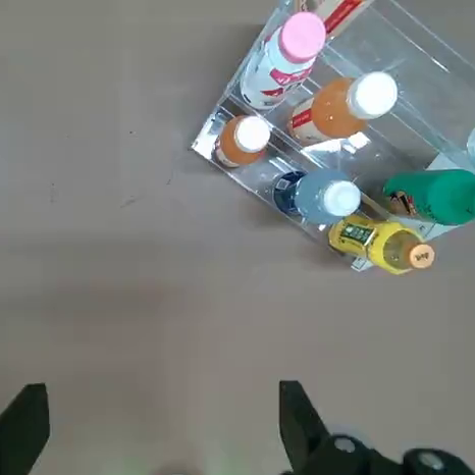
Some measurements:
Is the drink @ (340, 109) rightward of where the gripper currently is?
yep
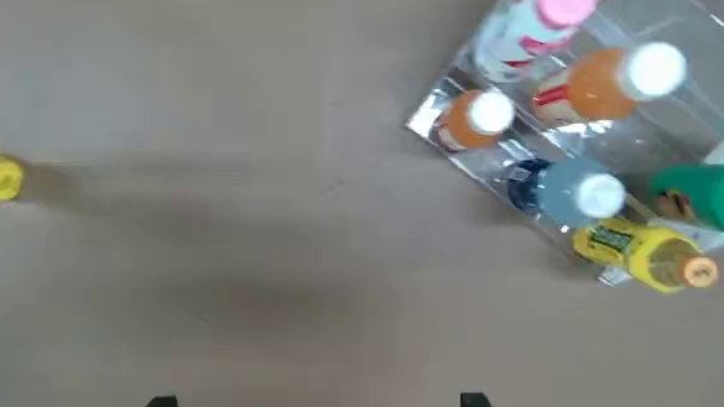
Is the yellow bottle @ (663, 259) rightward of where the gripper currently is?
yep
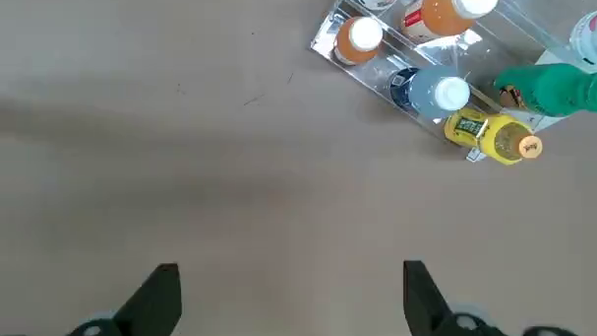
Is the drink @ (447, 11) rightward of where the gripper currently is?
yep
